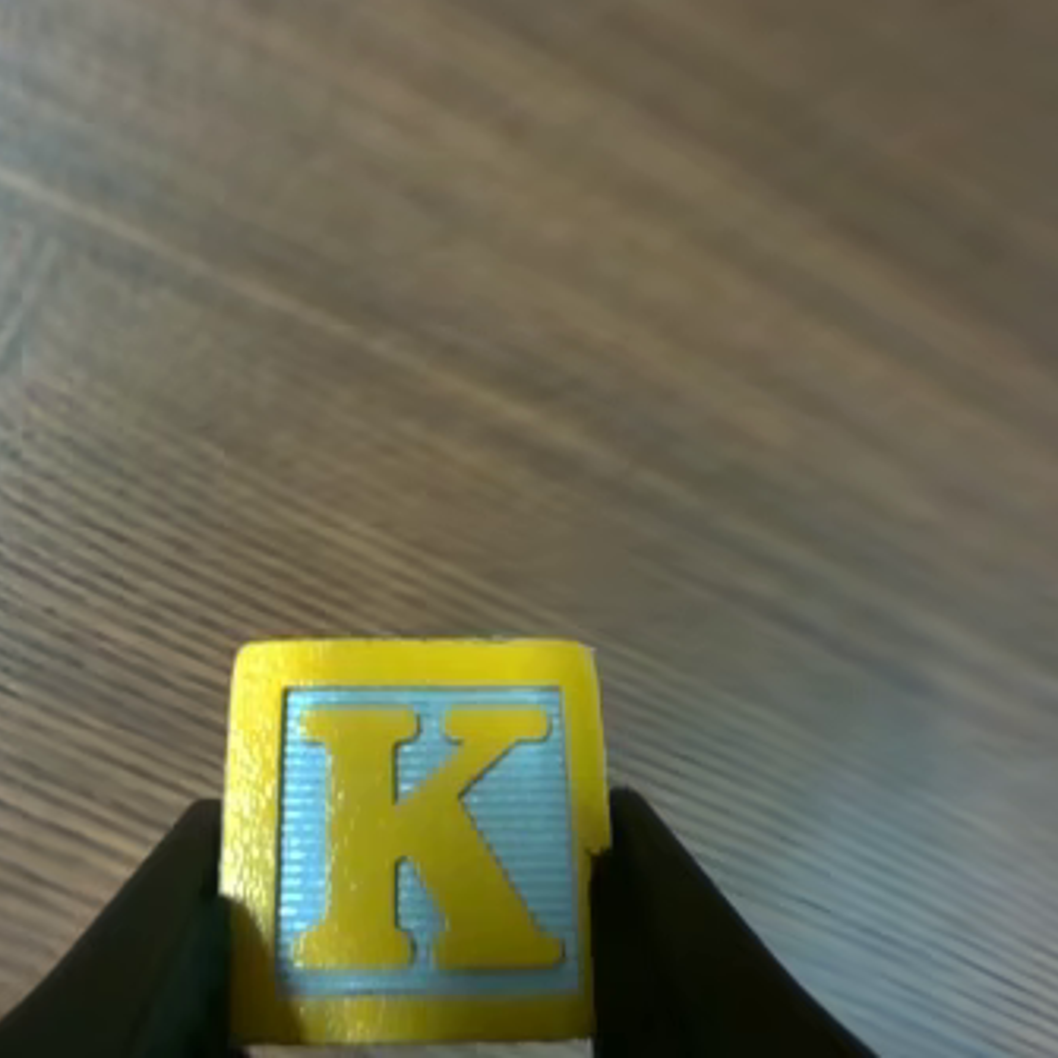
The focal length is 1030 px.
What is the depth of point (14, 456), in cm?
12.1
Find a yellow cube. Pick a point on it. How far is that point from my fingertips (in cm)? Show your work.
Where the fingertips would meet: pixel (417, 854), depth ≈ 9.5 cm
Yellow cube: pixel (415, 784), depth ≈ 8.3 cm
Ahead = object depth − fingertip depth = 8.3 − 9.5 = -1.2 cm
Right of the fingertips ≈ 0.0 cm
Down from the fingertips ≈ -1.0 cm
Straight-line distance = √(ahead² + right² + down²) = √((-1.2)² + 0.0² + (-1.0)²) = 1.6 cm
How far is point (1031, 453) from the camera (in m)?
0.149
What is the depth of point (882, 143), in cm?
14.4
